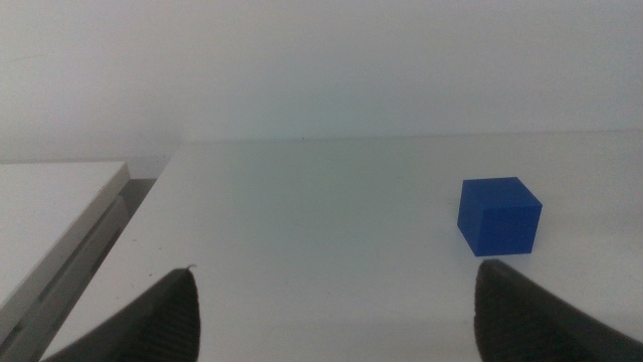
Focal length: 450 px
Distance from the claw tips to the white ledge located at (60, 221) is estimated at 17 in.
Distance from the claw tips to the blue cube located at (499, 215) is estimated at 12 in.
